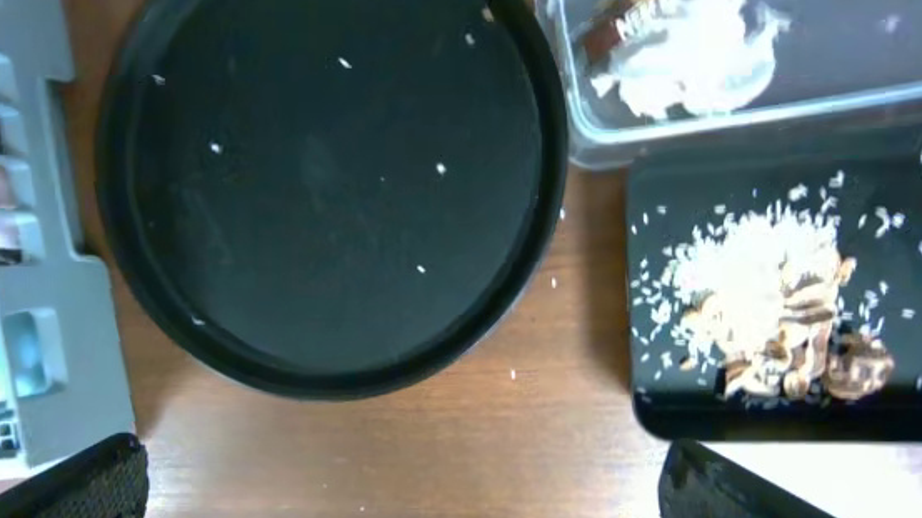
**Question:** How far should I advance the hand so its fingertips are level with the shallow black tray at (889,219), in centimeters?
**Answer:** 26 centimeters more.

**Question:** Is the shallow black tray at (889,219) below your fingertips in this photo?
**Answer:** No.

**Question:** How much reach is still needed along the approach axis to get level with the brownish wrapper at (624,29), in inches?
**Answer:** 12 inches more.

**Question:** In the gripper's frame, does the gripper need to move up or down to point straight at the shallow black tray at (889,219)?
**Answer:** You'd move down.

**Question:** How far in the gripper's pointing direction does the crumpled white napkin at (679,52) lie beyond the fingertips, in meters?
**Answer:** Around 0.29 meters to go.

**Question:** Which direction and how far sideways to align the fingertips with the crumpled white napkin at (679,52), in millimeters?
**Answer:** From here, 170 millimeters to the right.

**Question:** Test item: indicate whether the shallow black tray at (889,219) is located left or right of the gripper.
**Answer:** Right, that's it.

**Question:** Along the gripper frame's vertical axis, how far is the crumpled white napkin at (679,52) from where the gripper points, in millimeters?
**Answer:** Move 54 millimeters up.

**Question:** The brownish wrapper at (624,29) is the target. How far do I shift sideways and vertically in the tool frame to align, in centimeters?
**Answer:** Move the gripper 14 centimeters to the right and 7 centimeters up.

